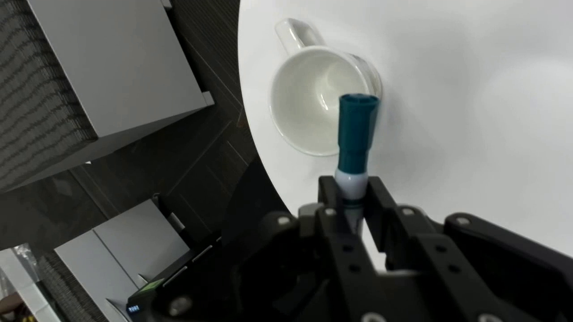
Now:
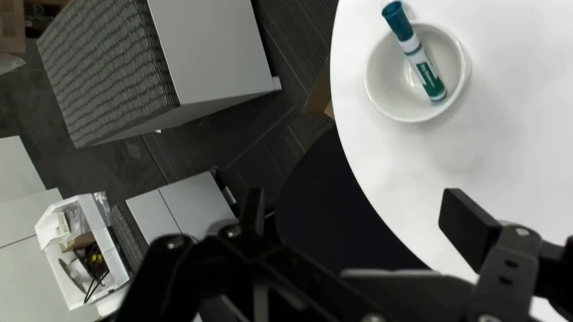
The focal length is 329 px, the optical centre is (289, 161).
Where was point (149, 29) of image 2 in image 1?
[46, 57]
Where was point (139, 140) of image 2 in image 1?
[67, 174]
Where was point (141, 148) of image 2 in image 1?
[71, 183]
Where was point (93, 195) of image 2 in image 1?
[13, 249]
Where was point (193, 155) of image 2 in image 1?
[130, 183]
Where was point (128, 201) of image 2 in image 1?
[57, 249]
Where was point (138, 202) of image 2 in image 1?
[70, 248]
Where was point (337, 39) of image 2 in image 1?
[243, 64]
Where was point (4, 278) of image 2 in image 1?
out of view
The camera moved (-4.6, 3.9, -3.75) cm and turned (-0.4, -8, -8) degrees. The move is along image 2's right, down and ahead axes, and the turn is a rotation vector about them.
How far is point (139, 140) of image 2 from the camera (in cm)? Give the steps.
In image 1: (67, 174)
Lens distortion: small
With the camera's turn undone = (67, 174) rotated by (0.4, 8, 8) degrees = (129, 145)
Disparity in x = 129 − 139 = -10 px
Pixels from centre = 129 − 289 = -160 px
Depth = (focal length × move right − pixels from centre × move ahead) ÷ disparity = (329 × (-4.6) − (-160) × (-3.75)) ÷ (-10) = (-1513.4 − 600) ÷ (-10) = -2113.4 ÷ (-10) = 211.3 cm
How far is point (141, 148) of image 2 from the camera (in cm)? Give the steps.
In image 1: (71, 183)
Lens distortion: small
With the camera's turn undone = (71, 183) rotated by (0.4, 8, 8) degrees = (131, 154)
Disparity in x = 131 − 141 = -10 px
Pixels from centre = 131 − 289 = -158 px
Depth = (focal length × move right − pixels from centre × move ahead) ÷ disparity = (329 × (-4.6) − (-158) × (-3.75)) ÷ (-10) = (-1513.4 − 592.5) ÷ (-10) = -2105.9 ÷ (-10) = 210.6 cm
